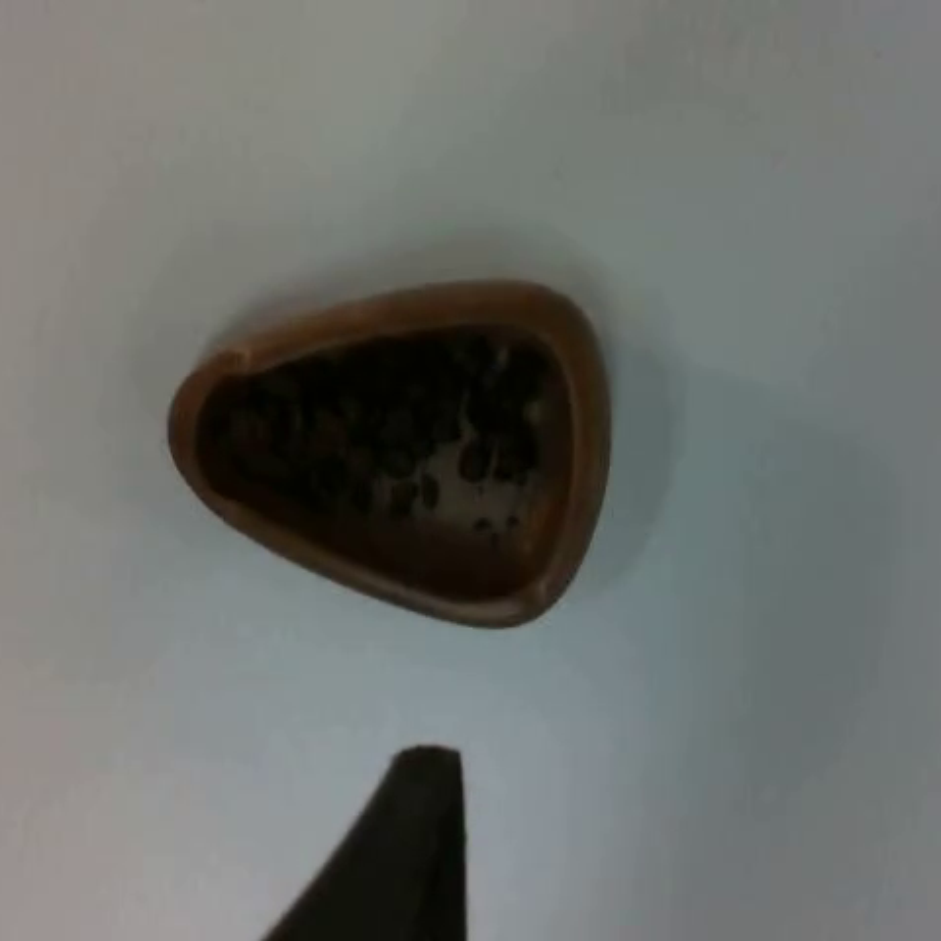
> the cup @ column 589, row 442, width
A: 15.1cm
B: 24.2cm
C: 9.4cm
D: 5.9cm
C: 9.4cm
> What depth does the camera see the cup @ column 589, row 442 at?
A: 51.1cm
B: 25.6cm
B: 25.6cm
